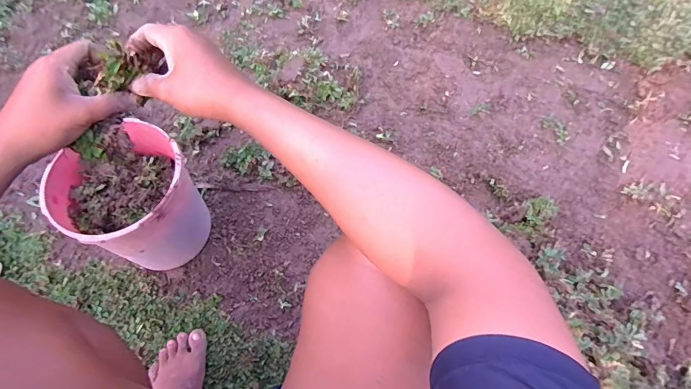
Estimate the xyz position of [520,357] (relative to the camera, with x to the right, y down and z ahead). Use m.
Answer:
(0.098, 0.093, 0.225)

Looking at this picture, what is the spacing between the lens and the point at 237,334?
75.7 cm

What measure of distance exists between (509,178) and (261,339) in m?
0.672

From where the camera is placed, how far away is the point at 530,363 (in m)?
0.222

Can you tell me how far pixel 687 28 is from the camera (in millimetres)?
1158

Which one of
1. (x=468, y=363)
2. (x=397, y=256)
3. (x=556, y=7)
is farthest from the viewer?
(x=556, y=7)

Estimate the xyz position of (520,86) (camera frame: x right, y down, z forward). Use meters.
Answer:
(0.459, -0.286, 1.071)

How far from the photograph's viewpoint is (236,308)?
2.578ft

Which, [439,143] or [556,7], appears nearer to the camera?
[439,143]

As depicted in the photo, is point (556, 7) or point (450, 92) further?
point (556, 7)

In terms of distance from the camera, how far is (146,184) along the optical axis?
0.681m

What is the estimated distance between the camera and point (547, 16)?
3.778 feet

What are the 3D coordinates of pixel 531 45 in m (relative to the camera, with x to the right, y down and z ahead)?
(0.510, -0.411, 1.119)

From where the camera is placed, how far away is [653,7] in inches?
46.49

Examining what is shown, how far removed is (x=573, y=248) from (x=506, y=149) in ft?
0.894

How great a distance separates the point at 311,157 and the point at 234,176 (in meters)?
0.620

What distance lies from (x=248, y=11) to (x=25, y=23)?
643 millimetres

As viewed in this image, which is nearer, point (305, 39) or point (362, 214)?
point (362, 214)

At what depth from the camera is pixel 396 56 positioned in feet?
3.597

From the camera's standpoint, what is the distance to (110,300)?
764 mm

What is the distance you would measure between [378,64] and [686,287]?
0.860m

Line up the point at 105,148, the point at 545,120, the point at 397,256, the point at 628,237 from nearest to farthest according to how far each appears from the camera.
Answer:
the point at 397,256 → the point at 105,148 → the point at 628,237 → the point at 545,120

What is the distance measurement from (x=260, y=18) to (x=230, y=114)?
2.960ft
